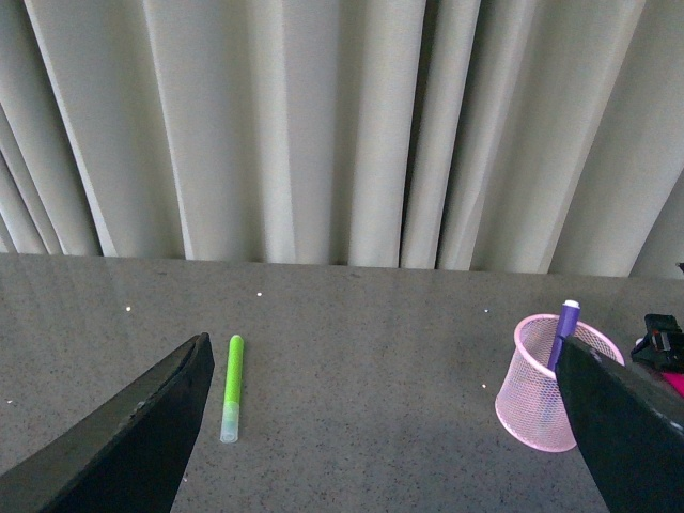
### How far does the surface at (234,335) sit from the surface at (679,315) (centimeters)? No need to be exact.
Roughly 62 centimeters in a straight line.

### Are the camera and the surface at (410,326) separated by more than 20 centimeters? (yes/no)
yes

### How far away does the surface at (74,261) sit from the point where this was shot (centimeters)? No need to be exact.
About 64 centimeters from the camera.

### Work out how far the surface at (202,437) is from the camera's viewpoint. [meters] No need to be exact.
0.39 meters, roughly.

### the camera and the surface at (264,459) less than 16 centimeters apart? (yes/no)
no

